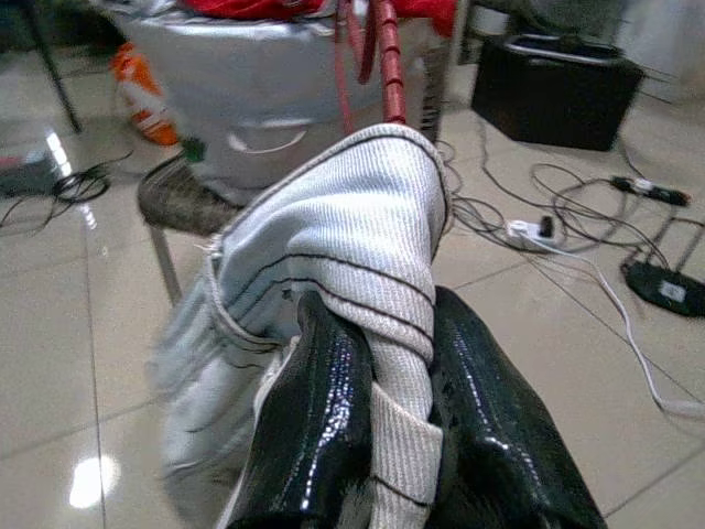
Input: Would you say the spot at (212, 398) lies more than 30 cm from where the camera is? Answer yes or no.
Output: No.
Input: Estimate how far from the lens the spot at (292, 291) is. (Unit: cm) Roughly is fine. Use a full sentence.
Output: Seen from the camera, the spot at (292, 291) lies at a depth of 9 cm.
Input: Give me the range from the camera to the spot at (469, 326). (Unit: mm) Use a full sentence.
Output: From the lens, the spot at (469, 326) is about 74 mm away.
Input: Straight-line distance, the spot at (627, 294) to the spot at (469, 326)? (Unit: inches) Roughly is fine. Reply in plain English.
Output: Straight-line distance, the spot at (627, 294) to the spot at (469, 326): 49 in.
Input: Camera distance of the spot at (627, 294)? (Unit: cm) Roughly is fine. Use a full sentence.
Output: Relative to the camera, the spot at (627, 294) sits at a depth of 113 cm.
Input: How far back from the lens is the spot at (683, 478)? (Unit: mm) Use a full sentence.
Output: The distance from the camera to the spot at (683, 478) is 811 mm.
